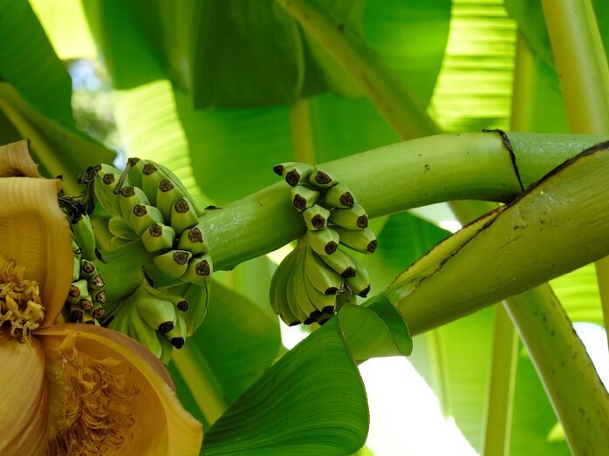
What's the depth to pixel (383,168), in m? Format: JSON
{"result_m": 0.841}

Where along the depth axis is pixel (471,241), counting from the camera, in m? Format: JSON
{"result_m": 0.876}

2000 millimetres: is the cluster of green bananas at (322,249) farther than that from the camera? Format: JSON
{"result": false}

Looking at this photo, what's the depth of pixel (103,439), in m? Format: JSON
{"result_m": 0.807}

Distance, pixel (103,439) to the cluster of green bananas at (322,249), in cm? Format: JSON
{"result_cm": 17.1}

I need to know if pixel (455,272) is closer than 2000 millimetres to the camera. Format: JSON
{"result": true}

